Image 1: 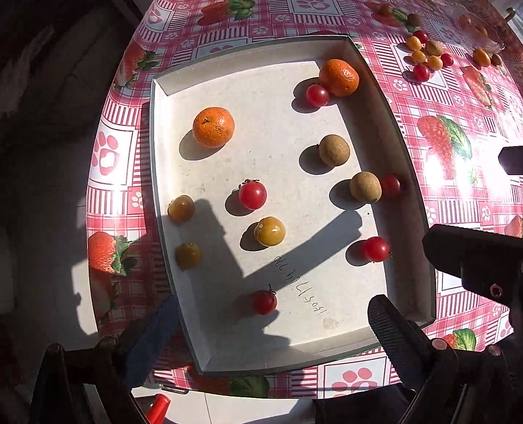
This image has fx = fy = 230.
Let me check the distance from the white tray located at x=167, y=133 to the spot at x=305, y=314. 21.9 centimetres
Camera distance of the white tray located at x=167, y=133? 21.2 centimetres
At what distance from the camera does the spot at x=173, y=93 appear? 22.1 centimetres
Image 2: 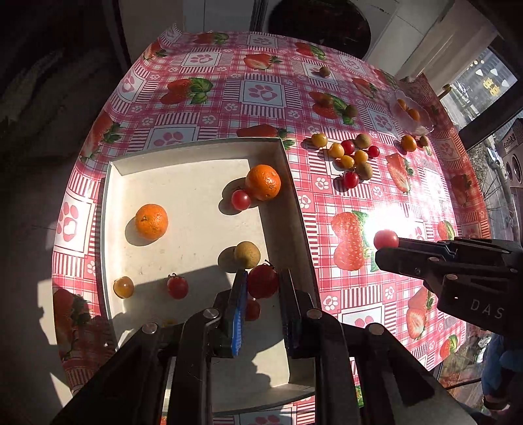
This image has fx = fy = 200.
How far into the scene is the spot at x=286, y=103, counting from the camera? 29.0 centimetres
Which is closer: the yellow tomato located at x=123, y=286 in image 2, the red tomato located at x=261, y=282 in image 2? the red tomato
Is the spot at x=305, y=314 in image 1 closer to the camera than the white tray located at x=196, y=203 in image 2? yes
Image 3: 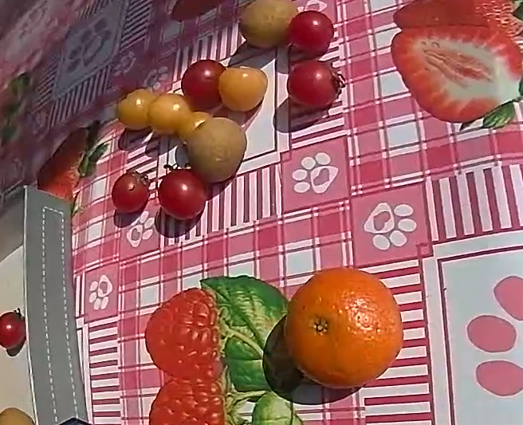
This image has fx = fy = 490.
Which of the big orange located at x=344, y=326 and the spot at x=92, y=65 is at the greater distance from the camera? the spot at x=92, y=65
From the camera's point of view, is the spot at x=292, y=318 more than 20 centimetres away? no
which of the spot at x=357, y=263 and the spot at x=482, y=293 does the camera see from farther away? the spot at x=357, y=263
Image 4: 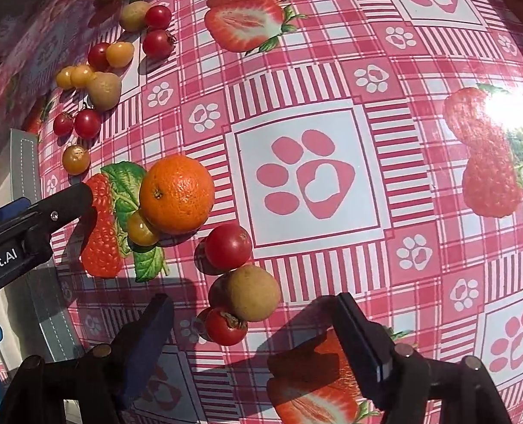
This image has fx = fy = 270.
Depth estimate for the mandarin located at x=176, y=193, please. 11.3 centimetres
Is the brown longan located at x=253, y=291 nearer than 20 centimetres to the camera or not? yes
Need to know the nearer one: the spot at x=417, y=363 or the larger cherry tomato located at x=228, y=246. the spot at x=417, y=363
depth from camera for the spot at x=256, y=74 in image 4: 13.7 centimetres
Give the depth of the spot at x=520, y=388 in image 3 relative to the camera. 13.2 centimetres
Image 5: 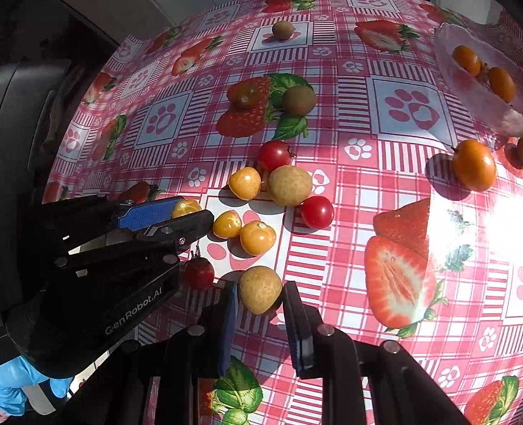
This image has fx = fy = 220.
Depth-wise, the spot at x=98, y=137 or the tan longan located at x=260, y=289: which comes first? the tan longan located at x=260, y=289
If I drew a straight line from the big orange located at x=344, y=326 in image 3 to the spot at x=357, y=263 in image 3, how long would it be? 4.3 centimetres
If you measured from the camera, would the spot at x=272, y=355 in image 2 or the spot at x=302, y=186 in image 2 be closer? the spot at x=272, y=355 in image 2
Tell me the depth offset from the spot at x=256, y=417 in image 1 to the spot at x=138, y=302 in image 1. -49.5 centimetres
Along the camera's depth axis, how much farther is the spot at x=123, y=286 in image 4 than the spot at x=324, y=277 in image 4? 3.2 centimetres
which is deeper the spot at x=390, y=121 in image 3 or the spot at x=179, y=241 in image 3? the spot at x=179, y=241 in image 3
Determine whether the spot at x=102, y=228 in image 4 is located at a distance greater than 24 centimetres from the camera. no
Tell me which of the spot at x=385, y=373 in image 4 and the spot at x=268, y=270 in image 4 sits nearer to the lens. the spot at x=385, y=373 in image 4
